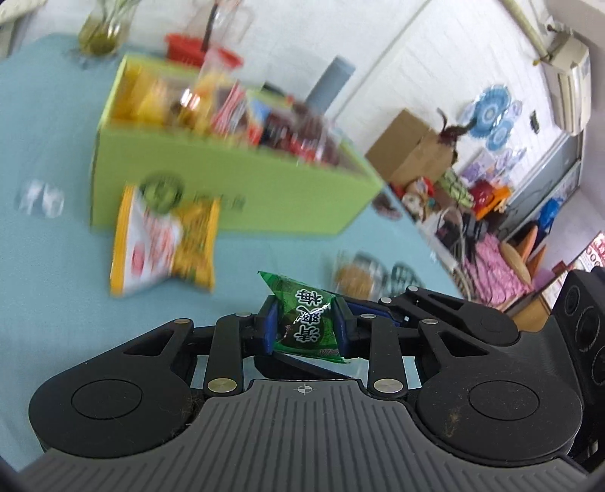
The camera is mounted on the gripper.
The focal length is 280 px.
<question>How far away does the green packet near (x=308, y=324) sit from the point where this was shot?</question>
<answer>13.6 centimeters</answer>
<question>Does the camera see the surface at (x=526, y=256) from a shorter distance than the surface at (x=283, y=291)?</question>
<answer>no</answer>
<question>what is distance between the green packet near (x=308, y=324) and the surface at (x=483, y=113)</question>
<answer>135.6 centimeters</answer>
